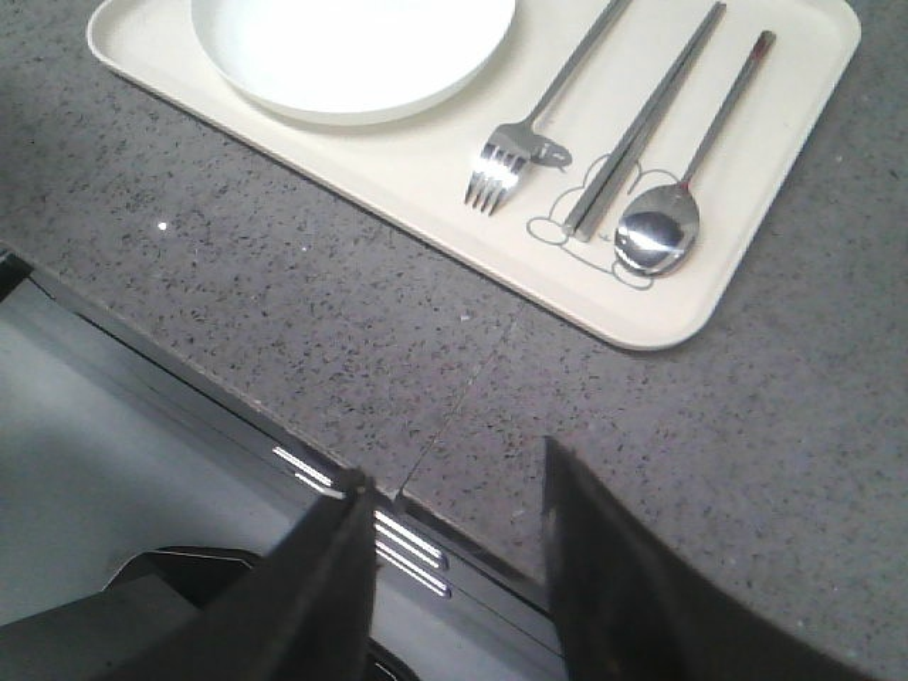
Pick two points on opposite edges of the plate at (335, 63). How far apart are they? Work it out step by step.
Actual span: about 14.7 cm
Edge pixels: (213, 62), (484, 62)
Span in the image = 484 - 213 = 271 px
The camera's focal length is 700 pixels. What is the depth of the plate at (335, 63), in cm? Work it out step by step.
Depth = focal length * actual span / span in the image = 700 * 14.7 / 271 = 38.0 cm
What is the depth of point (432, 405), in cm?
31.0
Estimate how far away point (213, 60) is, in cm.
37.7
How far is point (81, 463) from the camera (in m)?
1.043
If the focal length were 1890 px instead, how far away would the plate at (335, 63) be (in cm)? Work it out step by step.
Depth = focal length * actual span / span in the image = 1890 * 14.7 / 271 = 102.5 cm
